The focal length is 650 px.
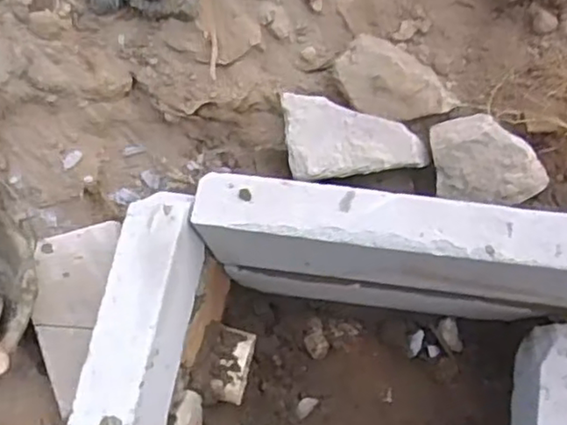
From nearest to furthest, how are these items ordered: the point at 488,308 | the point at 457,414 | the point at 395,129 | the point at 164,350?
the point at 164,350
the point at 395,129
the point at 488,308
the point at 457,414

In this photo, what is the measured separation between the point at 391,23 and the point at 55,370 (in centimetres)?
70.4

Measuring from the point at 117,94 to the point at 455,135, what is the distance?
0.498m

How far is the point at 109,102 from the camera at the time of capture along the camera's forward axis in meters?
1.010

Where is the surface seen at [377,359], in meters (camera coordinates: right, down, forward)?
(0.176, 0.276, 1.218)

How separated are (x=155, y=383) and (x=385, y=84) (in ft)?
1.740

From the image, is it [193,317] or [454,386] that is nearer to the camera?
[193,317]

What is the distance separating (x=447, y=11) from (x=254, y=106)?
32.7 cm

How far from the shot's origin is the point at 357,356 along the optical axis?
122.6 centimetres

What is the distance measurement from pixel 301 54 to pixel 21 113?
418 mm

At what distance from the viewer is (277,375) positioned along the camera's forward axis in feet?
4.033

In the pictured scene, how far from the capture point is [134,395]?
772mm

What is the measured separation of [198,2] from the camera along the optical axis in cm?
92.8

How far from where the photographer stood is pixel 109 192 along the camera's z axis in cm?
105.5

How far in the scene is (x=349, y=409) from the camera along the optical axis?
121.0cm

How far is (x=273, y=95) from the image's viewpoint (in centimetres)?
102.1

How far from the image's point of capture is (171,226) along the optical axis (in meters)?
0.841

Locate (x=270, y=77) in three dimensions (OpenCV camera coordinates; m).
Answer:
(-0.020, -0.207, 1.006)

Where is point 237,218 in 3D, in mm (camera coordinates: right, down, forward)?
(-59, 8, 859)

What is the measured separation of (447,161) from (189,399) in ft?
1.699

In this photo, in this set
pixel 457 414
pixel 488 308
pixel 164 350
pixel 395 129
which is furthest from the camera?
pixel 457 414

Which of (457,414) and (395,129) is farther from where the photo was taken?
(457,414)

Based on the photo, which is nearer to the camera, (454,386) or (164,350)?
(164,350)
